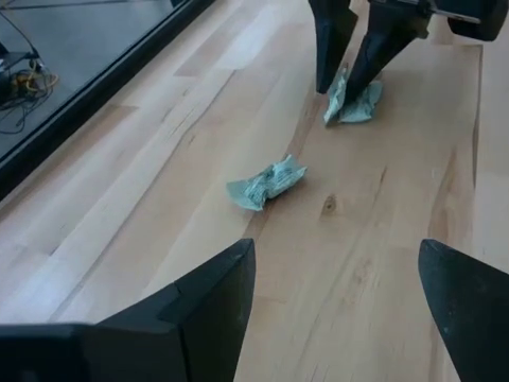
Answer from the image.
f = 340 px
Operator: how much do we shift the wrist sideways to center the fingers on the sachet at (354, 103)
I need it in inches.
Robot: Right: 1.0 in.
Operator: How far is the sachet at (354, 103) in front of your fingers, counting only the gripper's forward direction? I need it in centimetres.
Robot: 18.1 cm.
